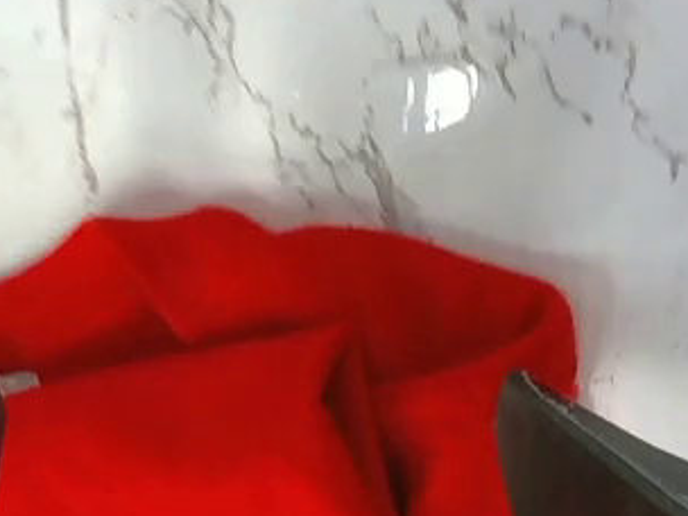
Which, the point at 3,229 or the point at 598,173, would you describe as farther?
the point at 3,229

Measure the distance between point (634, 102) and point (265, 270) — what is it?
0.075 meters

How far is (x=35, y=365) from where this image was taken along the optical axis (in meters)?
0.221

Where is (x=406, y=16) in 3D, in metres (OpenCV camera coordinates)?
(0.011, -0.043, 0.162)

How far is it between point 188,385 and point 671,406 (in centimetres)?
9.2

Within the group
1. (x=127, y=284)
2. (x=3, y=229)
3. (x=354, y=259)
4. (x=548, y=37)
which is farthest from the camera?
(x=3, y=229)

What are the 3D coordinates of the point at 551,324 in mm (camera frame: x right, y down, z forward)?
(36, 12, 160)

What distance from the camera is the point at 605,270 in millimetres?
161

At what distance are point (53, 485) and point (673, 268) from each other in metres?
0.139

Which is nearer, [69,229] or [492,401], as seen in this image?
[492,401]

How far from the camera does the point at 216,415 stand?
17.4 cm

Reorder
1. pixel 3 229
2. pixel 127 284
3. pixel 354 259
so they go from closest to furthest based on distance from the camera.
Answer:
pixel 354 259 → pixel 127 284 → pixel 3 229

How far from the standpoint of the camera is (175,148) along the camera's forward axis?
0.635 ft

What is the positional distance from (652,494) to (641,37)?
80mm

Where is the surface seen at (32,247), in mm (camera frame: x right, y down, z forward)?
(-81, -3, 223)

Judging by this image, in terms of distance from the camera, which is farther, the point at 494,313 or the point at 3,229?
the point at 3,229

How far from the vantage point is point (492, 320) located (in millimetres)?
168

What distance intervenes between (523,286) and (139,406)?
3.27 inches

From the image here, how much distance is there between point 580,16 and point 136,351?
0.119m

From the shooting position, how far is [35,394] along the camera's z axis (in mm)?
201

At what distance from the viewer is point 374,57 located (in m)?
0.167

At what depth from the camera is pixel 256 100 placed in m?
0.181

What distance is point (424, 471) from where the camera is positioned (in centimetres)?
17.5
